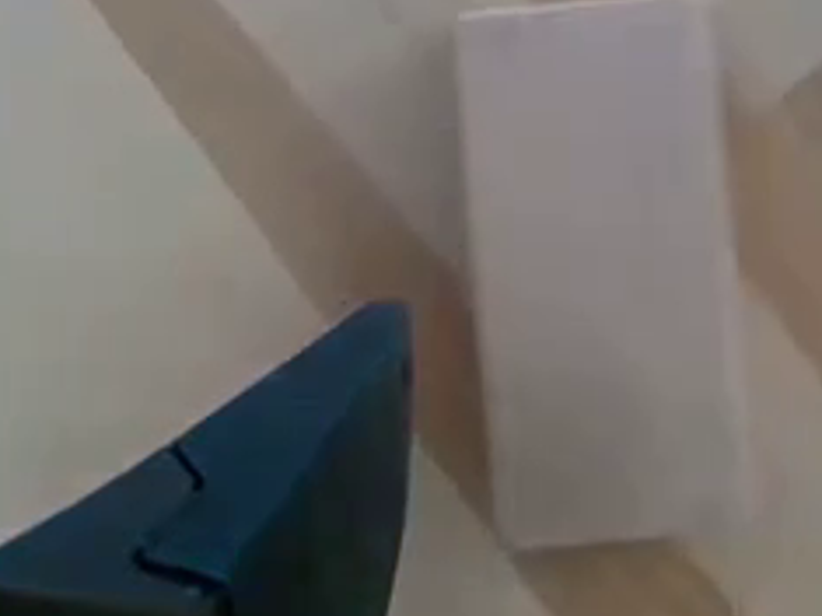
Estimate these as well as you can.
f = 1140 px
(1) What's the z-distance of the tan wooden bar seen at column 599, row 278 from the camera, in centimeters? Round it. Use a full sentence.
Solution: The tan wooden bar seen at column 599, row 278 sits 14 centimeters from the camera.
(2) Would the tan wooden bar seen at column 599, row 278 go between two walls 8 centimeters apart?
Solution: yes
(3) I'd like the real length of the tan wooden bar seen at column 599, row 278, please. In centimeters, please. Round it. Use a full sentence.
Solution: The longest measurement of the tan wooden bar seen at column 599, row 278 is around 7 centimeters.
